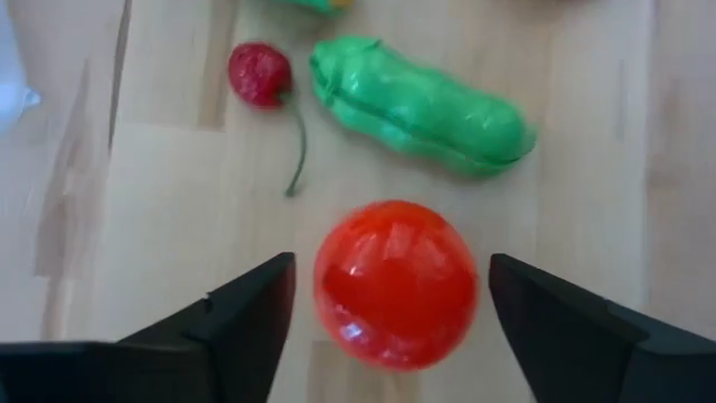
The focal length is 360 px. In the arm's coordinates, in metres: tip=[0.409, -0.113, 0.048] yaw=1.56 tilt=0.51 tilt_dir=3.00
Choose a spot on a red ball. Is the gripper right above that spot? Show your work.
Red ball: at (396, 280)
Where the gripper would land: (394, 268)
Offset right in the image ≈ -0.002 m
Offset up in the image ≈ -0.003 m
Image right, in the arm's axes = (cos(yaw), sin(yaw)) = (cos(1.56), sin(1.56)) = (0.011, 1.000)
Image up, in the arm's axes = (-sin(yaw), cos(yaw)) = (-1.000, 0.011)
Move = offset right × image right + offset up × image up = -0.002 × (0.011, 1.000) + (-0.003) × (-1.000, 0.011) = (0.003, -0.002) m
New position = tip + move = (0.409, -0.113) + (0.003, -0.002) = (0.412, -0.115) m
Distance to move = √(0.003² + (-0.002)²) = 0.004 m
Lined up (within 0.02 m)? 0.004 < 0.02, so yes
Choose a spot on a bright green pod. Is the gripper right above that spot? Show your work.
Bright green pod: at (394, 100)
Where the gripper would land: (394, 268)
Offset right in the image ≈ 0.001 m
Offset up in the image ≈ 0.057 m
Image right, in the arm's axes = (cos(yaw), sin(yaw)) = (cos(1.56), sin(1.56)) = (0.011, 1.000)
Image up, in the arm's axes = (-sin(yaw), cos(yaw)) = (-1.000, 0.011)
Move = offset right × image right + offset up × image up = 0.001 × (0.011, 1.000) + 0.057 × (-1.000, 0.011) = (-0.057, 0.002) m
New position = tip + move = (0.409, -0.113) + (-0.057, 0.002) = (0.352, -0.111) m
Distance to move = √((-0.057)² + 0.002²) = 0.057 m
Lined up (within 0.02 m)? 0.057 ≥ 0.02, so no
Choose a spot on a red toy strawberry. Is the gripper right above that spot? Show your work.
Red toy strawberry: at (260, 66)
Where the gripper would land: (394, 268)
Offset right in the image ≈ -0.047 m
Offset up in the image ≈ 0.072 m
Image right, in the arm's axes = (cos(yaw), sin(yaw)) = (cos(1.56), sin(1.56)) = (0.011, 1.000)
Image up, in the arm's axes = (-sin(yaw), cos(yaw)) = (-1.000, 0.011)
Move = offset right × image right + offset up × image up = -0.047 × (0.011, 1.000) + 0.072 × (-1.000, 0.011) = (-0.073, -0.046) m
New position = tip + move = (0.409, -0.113) + (-0.073, -0.046) = (0.336, -0.159) m
Distance to move = √((-0.073)² + (-0.046)²) = 0.086 m
Lined up (within 0.02 m)? 0.086 ≥ 0.02, so no
